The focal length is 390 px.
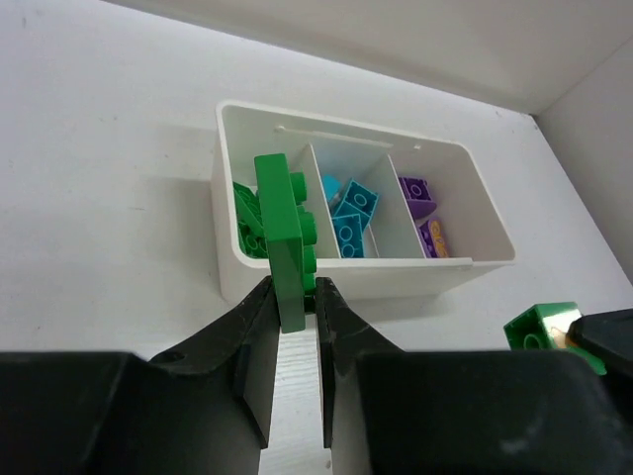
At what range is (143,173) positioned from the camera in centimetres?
34.0

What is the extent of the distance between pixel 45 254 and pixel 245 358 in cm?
27.2

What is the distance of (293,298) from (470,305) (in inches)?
13.95

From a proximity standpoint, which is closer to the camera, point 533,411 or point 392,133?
point 533,411

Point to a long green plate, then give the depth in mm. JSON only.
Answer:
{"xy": [279, 219], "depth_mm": 104}

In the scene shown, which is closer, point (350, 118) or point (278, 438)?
point (278, 438)

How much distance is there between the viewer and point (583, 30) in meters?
0.607

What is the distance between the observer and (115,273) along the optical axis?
290 millimetres

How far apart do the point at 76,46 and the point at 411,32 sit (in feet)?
1.406

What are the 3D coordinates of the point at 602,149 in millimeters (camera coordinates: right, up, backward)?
(503, 165, -677)

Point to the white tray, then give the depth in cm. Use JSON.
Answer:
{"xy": [415, 276], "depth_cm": 32.2}

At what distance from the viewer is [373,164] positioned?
0.393 meters

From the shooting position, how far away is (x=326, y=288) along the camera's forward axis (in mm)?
128

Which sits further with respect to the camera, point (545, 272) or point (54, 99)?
point (545, 272)

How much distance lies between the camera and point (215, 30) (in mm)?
486

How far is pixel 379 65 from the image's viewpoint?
0.596 metres

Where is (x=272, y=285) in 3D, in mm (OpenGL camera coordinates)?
(-16, -14, -132)

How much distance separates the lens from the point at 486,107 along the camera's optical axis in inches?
26.87

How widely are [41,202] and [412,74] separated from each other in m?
0.549
